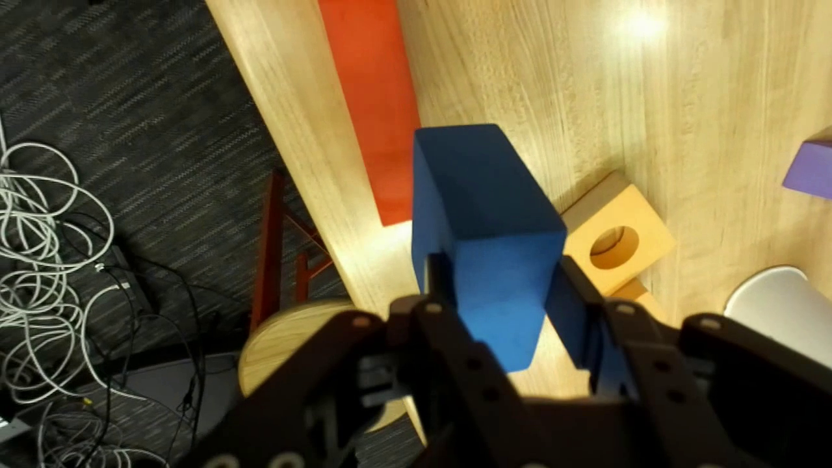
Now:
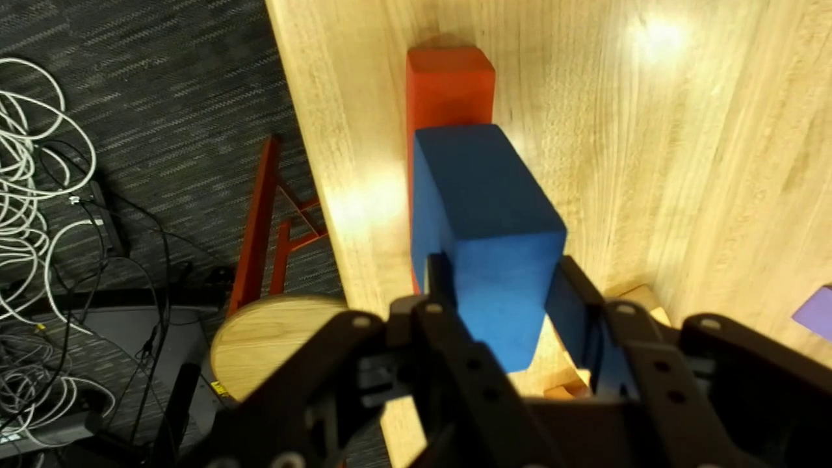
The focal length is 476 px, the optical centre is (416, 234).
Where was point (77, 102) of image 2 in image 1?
[89, 173]
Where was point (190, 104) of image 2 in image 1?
[192, 156]
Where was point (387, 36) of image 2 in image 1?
out of view
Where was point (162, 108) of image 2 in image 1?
[167, 164]
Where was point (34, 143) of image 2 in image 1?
[55, 219]
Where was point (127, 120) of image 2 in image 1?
[137, 182]
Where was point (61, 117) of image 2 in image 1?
[76, 190]
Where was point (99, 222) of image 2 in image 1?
[125, 285]
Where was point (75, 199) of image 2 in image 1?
[100, 266]
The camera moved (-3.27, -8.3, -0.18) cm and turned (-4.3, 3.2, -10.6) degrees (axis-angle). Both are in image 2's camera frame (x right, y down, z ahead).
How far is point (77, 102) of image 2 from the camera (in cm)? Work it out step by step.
In image 1: (89, 173)
Lens distortion: small
Without the rotation = (89, 173) rotated by (4.3, -3.2, 10.6) degrees = (64, 68)
Shift in y = 68 - 102 = -34 px
Pixels from centre = 68 - 234 = -166 px
Depth = (focal length · move down - pixels from centre · move ahead) / shift = (476 · (-8.3) - (-166) · (-0.18)) / (-34) = (-3950.8 - 29.88) / (-34) = -3980.68 / (-34) = 117.1 cm
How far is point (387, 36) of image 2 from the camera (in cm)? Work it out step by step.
In image 1: out of view, so can't triangulate
Depth ≈ 23.1 cm
